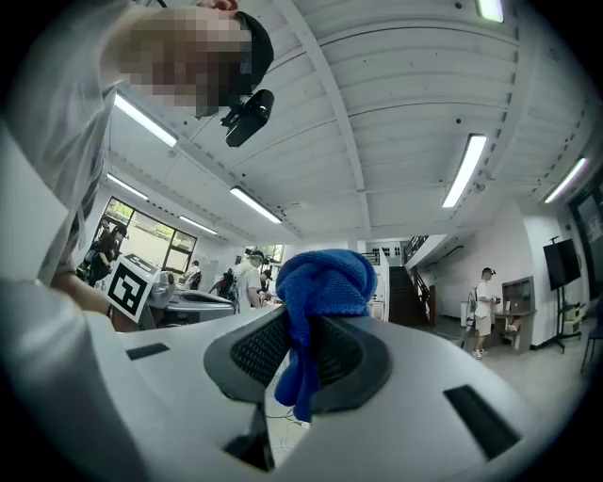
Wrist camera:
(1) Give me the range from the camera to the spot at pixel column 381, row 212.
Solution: Around 2.58 m.
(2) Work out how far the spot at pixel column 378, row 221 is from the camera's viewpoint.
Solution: Around 2.90 m.
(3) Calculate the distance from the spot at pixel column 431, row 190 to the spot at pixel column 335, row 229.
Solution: Around 2.26 m.
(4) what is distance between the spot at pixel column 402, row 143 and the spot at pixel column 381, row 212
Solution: Around 1.48 m.
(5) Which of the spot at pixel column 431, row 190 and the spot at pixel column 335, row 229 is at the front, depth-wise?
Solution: The spot at pixel column 431, row 190.
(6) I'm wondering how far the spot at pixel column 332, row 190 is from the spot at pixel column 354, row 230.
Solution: Around 1.49 m.
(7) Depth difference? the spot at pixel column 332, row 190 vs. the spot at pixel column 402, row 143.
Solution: Around 1.02 m.
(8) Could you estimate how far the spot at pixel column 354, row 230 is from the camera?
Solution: Around 3.41 m.
